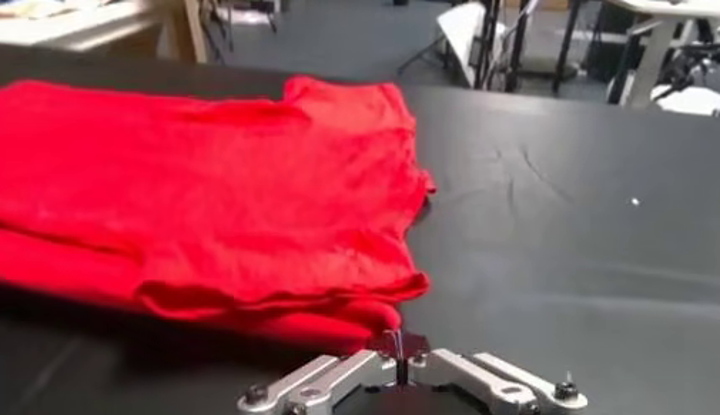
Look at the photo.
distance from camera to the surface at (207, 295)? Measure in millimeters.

About 230 millimeters from the camera.

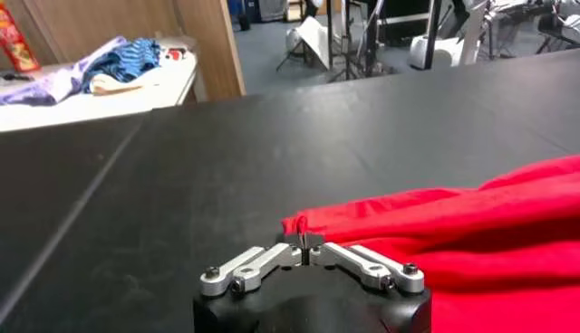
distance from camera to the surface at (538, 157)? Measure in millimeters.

About 338 millimeters from the camera.

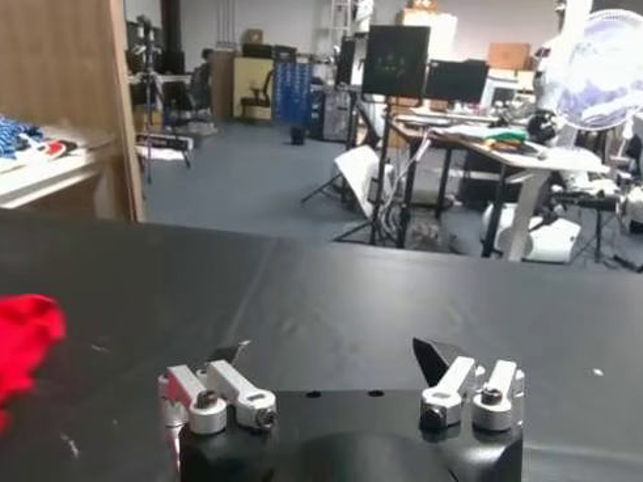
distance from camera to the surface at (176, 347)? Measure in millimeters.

About 386 millimeters from the camera.

